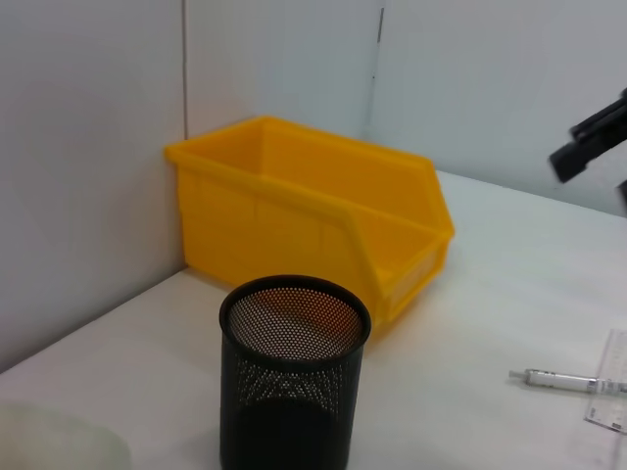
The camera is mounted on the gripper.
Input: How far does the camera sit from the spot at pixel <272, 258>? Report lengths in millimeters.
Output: 489
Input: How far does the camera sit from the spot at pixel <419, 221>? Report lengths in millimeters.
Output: 542
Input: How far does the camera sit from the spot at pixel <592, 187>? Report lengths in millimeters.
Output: 776
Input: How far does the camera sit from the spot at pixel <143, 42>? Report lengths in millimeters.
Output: 452
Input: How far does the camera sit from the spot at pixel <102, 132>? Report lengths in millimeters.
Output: 444
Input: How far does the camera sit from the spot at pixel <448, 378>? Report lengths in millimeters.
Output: 452
